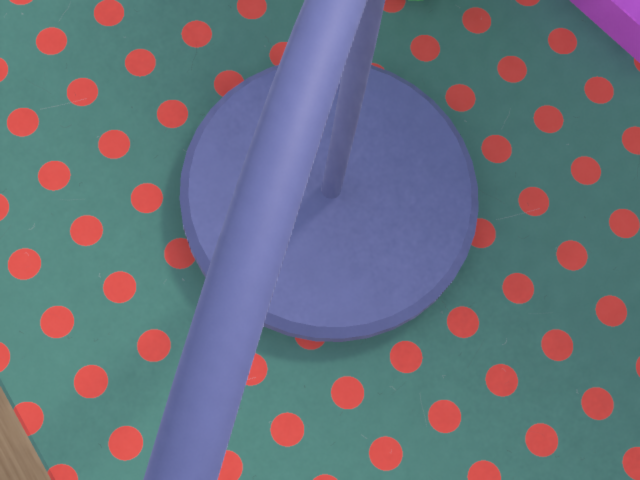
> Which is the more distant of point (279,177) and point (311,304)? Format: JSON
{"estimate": "point (311,304)"}
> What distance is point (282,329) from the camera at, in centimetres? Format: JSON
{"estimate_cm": 58.3}
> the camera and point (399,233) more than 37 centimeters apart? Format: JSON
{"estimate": true}
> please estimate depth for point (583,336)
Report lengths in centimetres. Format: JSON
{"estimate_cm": 60.7}
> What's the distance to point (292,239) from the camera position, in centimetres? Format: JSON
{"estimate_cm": 59.4}
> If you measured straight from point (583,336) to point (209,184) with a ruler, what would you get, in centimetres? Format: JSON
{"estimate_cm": 22.3}
